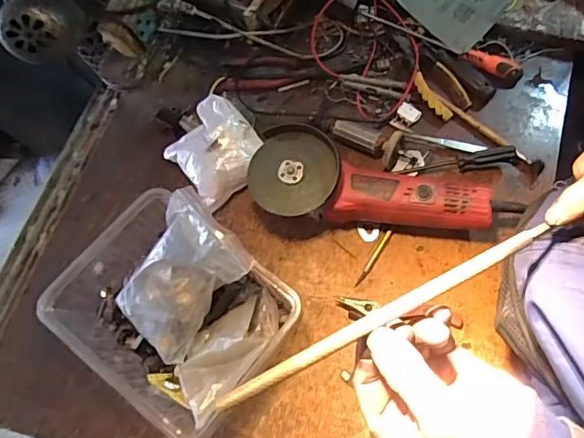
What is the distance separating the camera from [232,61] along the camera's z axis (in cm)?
69.7

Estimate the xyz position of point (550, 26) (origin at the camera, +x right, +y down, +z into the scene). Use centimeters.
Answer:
(36.4, -27.2, 63.4)

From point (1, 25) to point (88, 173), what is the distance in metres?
0.244

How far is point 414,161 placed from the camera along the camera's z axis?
24.27 inches

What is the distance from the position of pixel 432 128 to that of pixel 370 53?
0.460ft

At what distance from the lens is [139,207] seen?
1.829 ft

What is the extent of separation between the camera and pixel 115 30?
1.899 ft

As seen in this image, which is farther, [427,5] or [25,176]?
[25,176]

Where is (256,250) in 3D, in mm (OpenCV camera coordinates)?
(-39, 37, 627)

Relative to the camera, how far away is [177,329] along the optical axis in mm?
539

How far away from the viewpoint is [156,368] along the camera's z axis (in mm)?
572

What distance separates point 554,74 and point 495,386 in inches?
20.92

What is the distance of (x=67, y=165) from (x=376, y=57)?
0.435 metres

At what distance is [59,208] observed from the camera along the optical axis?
68.5cm

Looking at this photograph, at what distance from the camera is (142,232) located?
604 millimetres

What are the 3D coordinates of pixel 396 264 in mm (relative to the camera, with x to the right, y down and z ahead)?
(130, 54, 597)

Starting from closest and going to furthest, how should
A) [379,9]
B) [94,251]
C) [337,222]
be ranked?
[94,251]
[337,222]
[379,9]

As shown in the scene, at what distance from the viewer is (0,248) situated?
62.05 inches

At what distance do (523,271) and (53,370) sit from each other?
52.2 cm

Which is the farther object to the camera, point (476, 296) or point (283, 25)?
point (283, 25)

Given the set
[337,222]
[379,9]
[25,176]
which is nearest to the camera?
[337,222]

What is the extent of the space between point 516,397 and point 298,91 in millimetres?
492

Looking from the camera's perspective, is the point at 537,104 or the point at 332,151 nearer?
the point at 332,151
